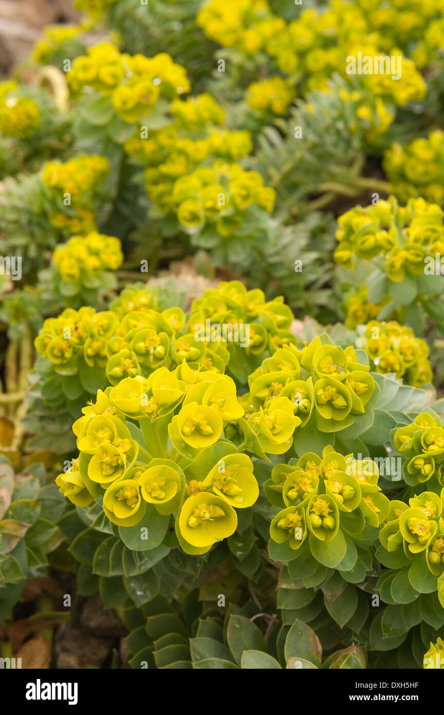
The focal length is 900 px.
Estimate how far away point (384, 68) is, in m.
0.792
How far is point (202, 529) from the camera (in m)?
0.455
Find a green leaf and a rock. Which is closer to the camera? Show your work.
Green leaf: at (146, 531), depth ≈ 46.6 cm
Rock: at (79, 648), depth ≈ 62.2 cm
Depths: 46.6 < 62.2
Closer: green leaf
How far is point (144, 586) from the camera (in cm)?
54.6
